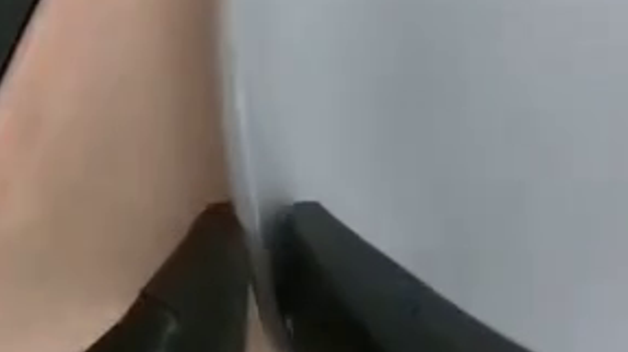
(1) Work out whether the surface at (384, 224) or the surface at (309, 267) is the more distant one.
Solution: The surface at (384, 224)
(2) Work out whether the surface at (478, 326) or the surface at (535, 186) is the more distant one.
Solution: The surface at (535, 186)
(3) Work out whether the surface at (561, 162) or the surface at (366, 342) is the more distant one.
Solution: The surface at (561, 162)
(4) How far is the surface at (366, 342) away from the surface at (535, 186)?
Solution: ~6.2 cm
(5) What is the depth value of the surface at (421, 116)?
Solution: ~11.2 cm
